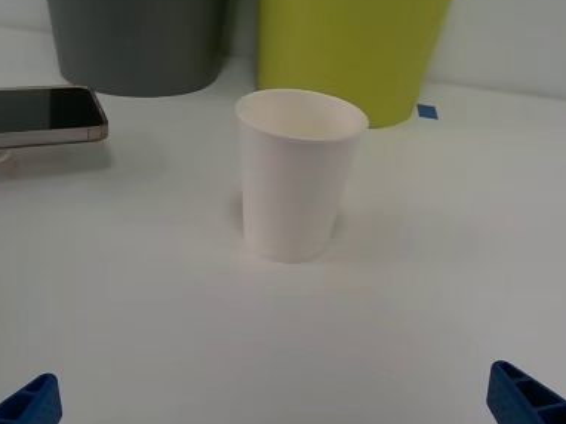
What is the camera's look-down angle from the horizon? Around 31°
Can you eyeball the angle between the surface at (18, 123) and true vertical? Around 89°
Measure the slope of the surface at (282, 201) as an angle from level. Around 79°
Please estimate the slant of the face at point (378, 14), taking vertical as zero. Around 6°
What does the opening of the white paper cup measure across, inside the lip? Around 64 millimetres
